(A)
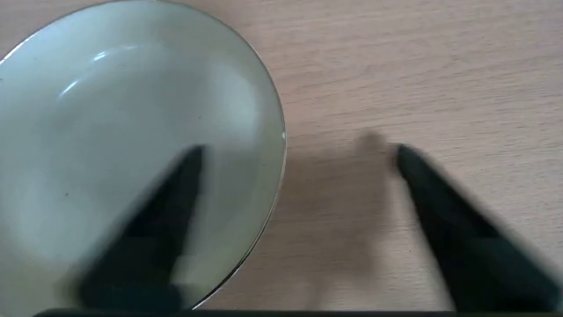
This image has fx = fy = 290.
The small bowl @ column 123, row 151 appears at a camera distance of fifteen centimetres.
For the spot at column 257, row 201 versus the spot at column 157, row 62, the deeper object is the spot at column 157, row 62.
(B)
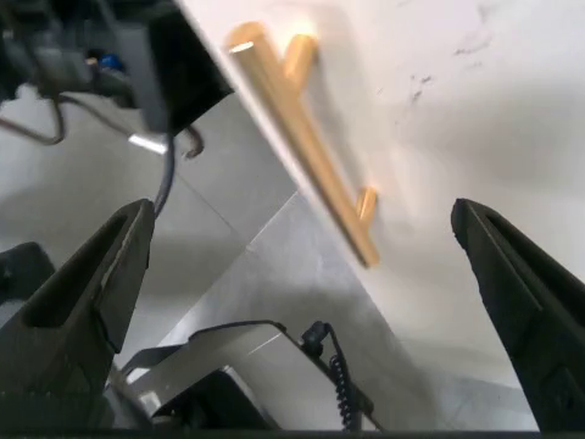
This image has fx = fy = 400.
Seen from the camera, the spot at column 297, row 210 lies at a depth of ninety-seven centimetres.
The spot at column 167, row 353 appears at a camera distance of sixty-seven centimetres.
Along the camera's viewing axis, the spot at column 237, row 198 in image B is eighty-six centimetres out.
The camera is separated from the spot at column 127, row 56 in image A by sixteen centimetres.
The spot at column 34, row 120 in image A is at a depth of sixteen centimetres.
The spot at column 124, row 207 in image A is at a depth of fourteen centimetres.
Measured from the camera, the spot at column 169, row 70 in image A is sixteen centimetres away.
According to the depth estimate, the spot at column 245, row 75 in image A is fifteen centimetres from the camera.
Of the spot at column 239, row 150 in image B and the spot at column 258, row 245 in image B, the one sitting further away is the spot at column 258, row 245 in image B.
